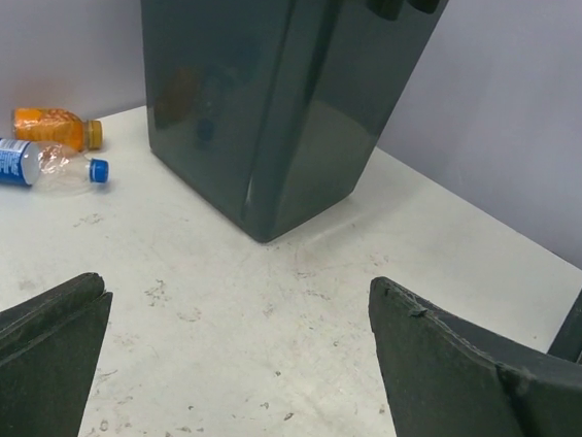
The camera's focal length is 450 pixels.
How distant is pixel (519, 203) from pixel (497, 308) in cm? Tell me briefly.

About 25.9 centimetres, straight-line.

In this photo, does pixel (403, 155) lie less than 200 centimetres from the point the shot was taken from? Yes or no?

Yes

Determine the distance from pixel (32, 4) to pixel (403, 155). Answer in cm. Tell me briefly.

65.3 centimetres

